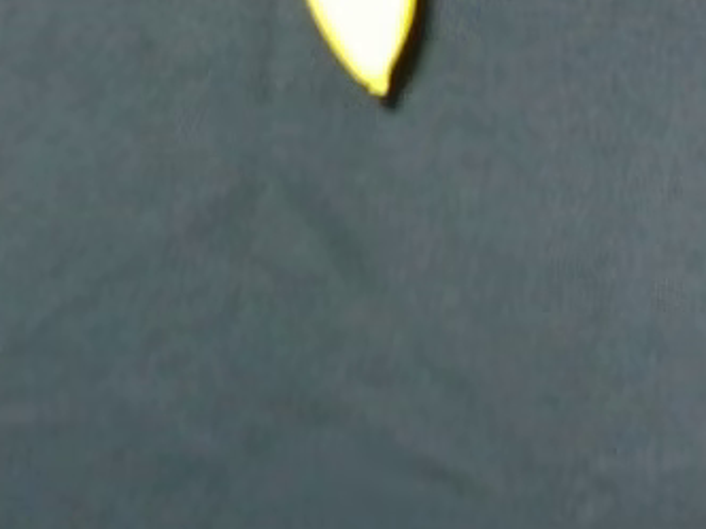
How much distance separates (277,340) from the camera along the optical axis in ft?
1.112

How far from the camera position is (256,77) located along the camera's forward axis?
13.53 inches

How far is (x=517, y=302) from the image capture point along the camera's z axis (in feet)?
1.129

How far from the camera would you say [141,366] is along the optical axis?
1.103 ft

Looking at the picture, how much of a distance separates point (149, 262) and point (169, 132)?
0.035 meters

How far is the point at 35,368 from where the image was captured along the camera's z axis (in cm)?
33.4

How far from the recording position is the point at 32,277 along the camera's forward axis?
33.6 cm

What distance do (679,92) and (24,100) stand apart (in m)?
0.174

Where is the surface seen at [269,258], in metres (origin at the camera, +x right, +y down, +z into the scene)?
(-0.022, -0.002, 0.340)

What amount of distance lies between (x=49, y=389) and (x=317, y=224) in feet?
0.271

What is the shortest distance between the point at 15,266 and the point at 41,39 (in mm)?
61

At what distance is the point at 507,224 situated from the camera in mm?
345

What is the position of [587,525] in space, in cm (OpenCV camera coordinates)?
(6.1, 6.8, 34.1)

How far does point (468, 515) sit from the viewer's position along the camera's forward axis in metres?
0.339

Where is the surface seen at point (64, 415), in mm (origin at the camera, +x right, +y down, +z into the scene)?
(-75, 39, 334)

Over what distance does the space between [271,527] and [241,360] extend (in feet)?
0.145

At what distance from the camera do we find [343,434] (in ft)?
1.111

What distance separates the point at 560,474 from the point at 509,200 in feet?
0.240
